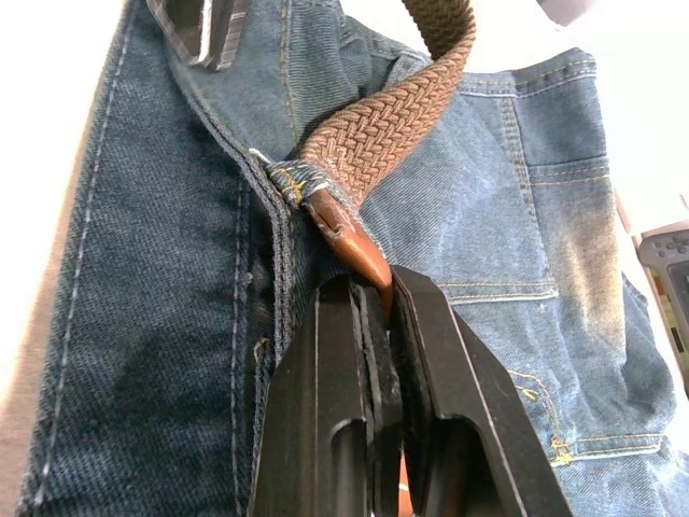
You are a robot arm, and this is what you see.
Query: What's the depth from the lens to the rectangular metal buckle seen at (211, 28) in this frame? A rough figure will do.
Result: 123 mm
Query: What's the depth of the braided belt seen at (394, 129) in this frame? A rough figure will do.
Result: 135 mm
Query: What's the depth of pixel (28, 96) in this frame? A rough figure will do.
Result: 94 mm
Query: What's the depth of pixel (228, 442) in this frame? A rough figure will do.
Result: 90 mm
